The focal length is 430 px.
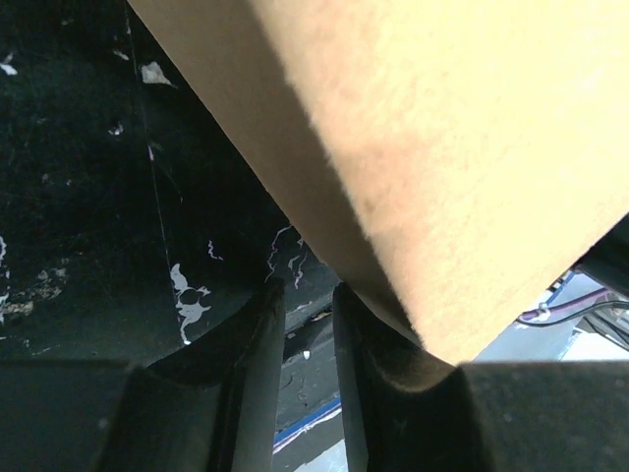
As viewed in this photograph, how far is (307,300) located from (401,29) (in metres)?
0.12

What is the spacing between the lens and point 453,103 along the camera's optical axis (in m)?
0.08

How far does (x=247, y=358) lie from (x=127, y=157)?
0.05 m

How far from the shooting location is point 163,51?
0.09 metres

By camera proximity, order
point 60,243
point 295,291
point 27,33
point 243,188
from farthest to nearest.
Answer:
point 295,291, point 243,188, point 60,243, point 27,33

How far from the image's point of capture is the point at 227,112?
0.291ft

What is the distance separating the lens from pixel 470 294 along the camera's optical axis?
111 millimetres

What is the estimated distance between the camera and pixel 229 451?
62 millimetres

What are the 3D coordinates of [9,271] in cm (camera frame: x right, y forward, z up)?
(-6.7, 9.2, -0.8)

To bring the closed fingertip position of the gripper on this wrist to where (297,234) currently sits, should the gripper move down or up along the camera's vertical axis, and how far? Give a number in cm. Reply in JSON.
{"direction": "up", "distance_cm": 2.0}

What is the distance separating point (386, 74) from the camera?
2.58 inches

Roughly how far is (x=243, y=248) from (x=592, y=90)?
0.326 ft

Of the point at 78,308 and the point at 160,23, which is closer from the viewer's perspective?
the point at 160,23

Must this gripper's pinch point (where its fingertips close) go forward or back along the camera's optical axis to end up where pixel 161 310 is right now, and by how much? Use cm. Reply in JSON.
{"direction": "back", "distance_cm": 2.4}

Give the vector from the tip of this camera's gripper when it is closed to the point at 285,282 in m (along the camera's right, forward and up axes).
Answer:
(-0.008, 0.004, 0.002)

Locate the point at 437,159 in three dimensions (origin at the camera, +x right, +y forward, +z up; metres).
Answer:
(0.023, 0.080, 0.014)

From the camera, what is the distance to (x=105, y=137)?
8.9cm

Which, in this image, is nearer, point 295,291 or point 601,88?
point 601,88

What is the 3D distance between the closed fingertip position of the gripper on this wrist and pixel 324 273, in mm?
18

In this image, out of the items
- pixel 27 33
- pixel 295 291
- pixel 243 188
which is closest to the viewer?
pixel 27 33

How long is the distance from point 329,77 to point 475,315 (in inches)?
3.34

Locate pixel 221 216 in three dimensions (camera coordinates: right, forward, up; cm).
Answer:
(-2.6, 11.9, 0.5)

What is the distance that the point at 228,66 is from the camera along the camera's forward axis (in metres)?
0.07

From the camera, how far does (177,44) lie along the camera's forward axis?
0.08 m

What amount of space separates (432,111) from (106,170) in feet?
0.23

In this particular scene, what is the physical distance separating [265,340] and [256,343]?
1.3cm

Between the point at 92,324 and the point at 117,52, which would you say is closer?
the point at 117,52
